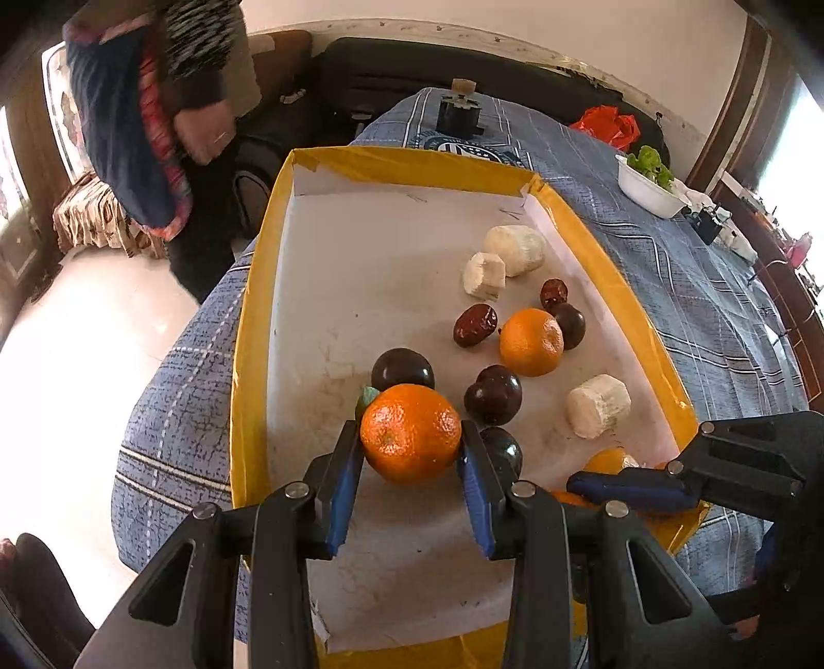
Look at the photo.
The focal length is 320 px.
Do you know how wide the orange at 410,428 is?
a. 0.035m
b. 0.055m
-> a. 0.035m
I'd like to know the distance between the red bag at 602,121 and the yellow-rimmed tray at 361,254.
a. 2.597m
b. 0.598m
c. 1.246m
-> c. 1.246m
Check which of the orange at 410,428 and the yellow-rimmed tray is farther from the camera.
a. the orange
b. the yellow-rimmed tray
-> b. the yellow-rimmed tray
